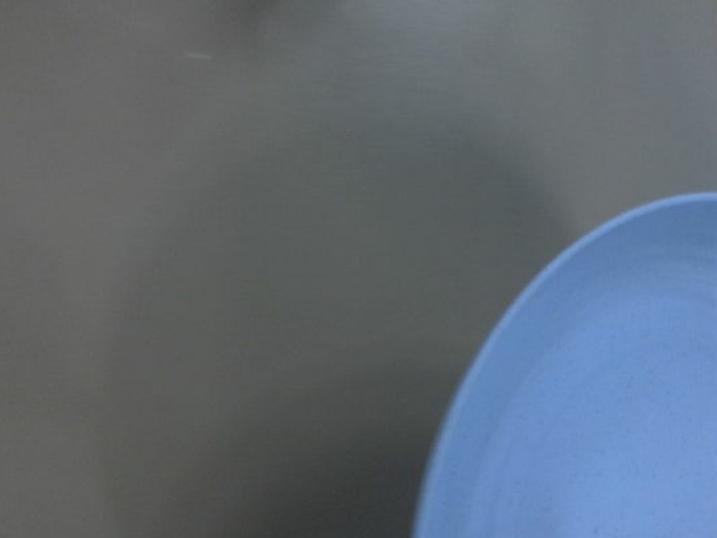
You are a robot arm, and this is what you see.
<question>I'm trying to figure out if the point at <512, 516> or the point at <392, 315> is closer to the camera. Which? Use a full sentence.</question>
<answer>The nearer to the camera, of the point at <512, 516> and the point at <392, 315>, is the point at <512, 516>.</answer>
<question>With the point at <185, 283> as zero, what's the depth of the point at <660, 151>? Use a full sentence.</question>
<answer>From the camera, the point at <660, 151> is more distant than the point at <185, 283> by 4.1 inches.</answer>
<question>Is the distance from the camera to the point at <680, 424> greater than the distance to the point at <346, 344>?</question>
<answer>no</answer>
<question>Tell me how far into the scene the point at <555, 456> sits, measured from the camera. Use a full sentence.</question>
<answer>From the viewpoint of this photo, the point at <555, 456> is 7.0 inches away.</answer>
<question>I need the actual distance from the point at <346, 344> to the point at <392, 315>, not the on-screen one. Use a full sentence.</question>
<answer>Going straight from the point at <346, 344> to the point at <392, 315> covers 0.9 inches.</answer>
